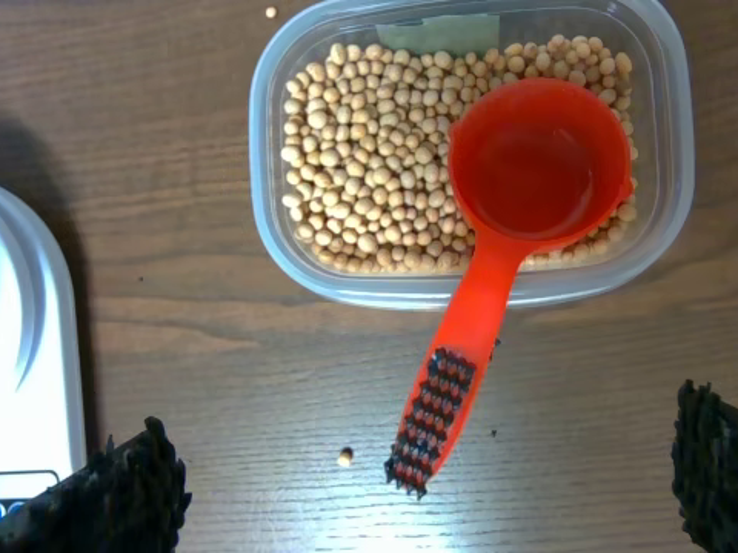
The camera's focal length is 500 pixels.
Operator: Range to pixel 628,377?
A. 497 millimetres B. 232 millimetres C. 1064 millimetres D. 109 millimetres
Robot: B
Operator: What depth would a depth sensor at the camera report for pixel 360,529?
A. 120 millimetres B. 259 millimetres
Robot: B
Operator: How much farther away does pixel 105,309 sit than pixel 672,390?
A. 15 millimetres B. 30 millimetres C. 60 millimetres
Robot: C
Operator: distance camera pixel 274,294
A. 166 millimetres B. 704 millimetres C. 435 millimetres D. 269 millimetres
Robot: D
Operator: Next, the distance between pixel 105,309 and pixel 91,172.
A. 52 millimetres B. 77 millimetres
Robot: B
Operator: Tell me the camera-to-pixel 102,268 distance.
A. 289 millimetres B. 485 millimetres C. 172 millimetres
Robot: A
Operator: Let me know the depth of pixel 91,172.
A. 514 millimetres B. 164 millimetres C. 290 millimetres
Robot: C
